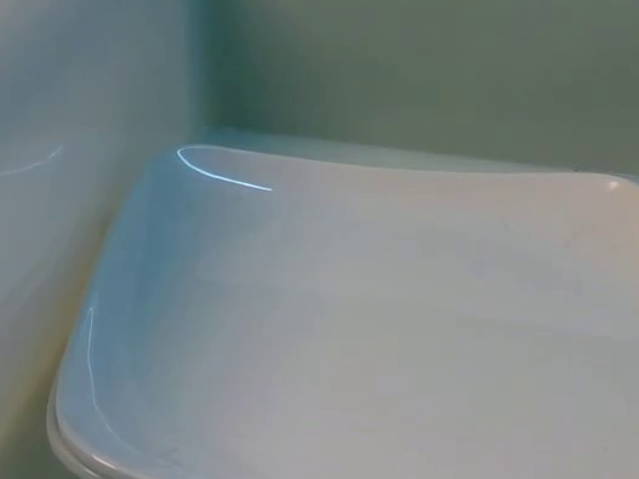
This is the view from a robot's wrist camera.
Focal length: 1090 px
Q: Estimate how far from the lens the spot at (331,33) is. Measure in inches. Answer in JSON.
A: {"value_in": 23.3}
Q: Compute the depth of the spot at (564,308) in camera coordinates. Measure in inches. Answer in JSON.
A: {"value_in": 16.9}
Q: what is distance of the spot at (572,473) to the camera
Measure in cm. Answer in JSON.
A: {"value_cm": 34.3}
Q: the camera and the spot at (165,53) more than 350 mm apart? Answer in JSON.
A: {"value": true}
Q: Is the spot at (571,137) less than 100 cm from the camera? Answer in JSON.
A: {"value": true}
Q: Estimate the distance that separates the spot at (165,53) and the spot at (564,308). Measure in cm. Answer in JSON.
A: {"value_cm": 23.8}
